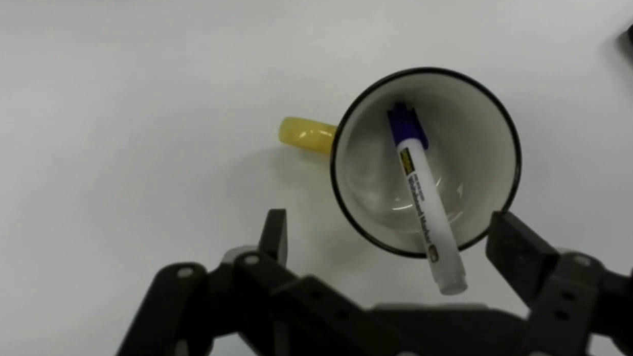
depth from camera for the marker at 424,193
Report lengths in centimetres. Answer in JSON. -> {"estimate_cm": 19.6}
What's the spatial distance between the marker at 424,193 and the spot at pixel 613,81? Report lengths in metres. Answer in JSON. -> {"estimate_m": 0.188}
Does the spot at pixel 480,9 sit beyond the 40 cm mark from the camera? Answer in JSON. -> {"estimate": false}
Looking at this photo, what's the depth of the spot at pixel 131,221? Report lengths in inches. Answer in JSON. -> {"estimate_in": 10.8}
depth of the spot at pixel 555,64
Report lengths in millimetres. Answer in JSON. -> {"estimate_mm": 267}
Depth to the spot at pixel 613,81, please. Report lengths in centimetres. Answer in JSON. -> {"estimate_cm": 26.8}
